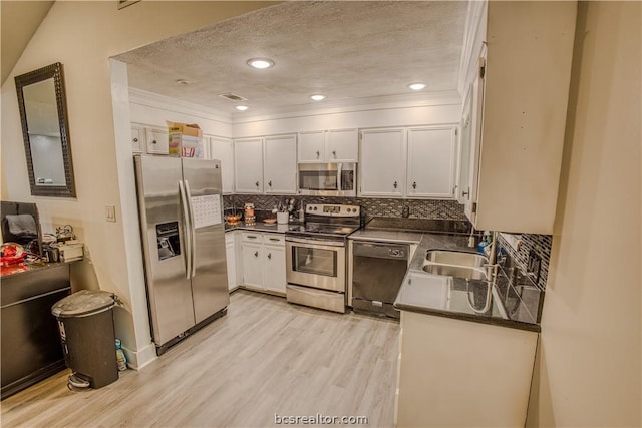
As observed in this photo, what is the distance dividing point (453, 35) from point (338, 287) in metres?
2.49

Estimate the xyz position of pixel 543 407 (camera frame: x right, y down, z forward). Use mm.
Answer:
(919, 801, 1188)

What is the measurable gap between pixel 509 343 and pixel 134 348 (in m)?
2.63

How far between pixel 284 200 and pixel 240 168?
30.8 inches

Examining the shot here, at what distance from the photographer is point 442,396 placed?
1.49 meters

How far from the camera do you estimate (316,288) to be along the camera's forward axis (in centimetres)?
335

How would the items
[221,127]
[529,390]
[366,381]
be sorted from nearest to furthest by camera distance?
[529,390], [366,381], [221,127]

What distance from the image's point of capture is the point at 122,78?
2137 millimetres

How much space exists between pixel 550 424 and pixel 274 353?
1966mm

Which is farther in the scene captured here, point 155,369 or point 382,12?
point 155,369

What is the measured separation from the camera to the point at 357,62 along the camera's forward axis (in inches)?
87.8

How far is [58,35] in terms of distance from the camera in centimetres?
227

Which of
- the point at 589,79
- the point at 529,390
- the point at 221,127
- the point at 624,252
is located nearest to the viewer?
the point at 624,252

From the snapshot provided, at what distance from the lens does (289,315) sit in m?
3.24

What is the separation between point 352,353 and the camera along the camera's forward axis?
8.30 feet

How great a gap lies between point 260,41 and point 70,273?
2551mm

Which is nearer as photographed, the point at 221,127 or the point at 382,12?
the point at 382,12

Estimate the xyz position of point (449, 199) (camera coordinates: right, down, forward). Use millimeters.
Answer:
(1437, -157, 3199)

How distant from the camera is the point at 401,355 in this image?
1.54 m

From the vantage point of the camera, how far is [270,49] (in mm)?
1955

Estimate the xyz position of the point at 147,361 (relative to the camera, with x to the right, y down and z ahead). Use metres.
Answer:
(-1.44, 1.23, 2.39)

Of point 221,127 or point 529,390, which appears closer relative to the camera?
point 529,390

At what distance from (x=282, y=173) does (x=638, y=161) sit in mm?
3407
